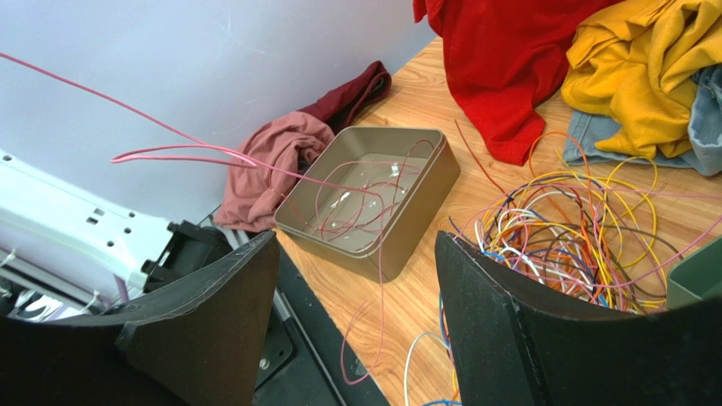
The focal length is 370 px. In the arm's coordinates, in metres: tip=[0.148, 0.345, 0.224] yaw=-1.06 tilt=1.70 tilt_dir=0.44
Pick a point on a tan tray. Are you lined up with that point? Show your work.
Tan tray: at (390, 158)
Spot straight below the gripper: below the picture
Error right in the picture ≈ -0.056 m
Error up in the picture ≈ 0.342 m
Picture right, in the arm's axes = (cos(yaw), sin(yaw)) = (cos(-1.06), sin(-1.06)) = (0.489, -0.872)
Picture up, in the arm's axes = (-sin(yaw), cos(yaw)) = (0.872, 0.489)
Move = error right × picture right + error up × picture up = -0.056 × (0.489, -0.872) + 0.342 × (0.872, 0.489) = (0.271, 0.216) m
Target = tip + move = (0.148, 0.345) + (0.271, 0.216) = (0.419, 0.561) m
Distance to move = √(0.271² + 0.216²) = 0.347 m
Lined up (within 0.02 m)? 0.347 ≥ 0.02, so no
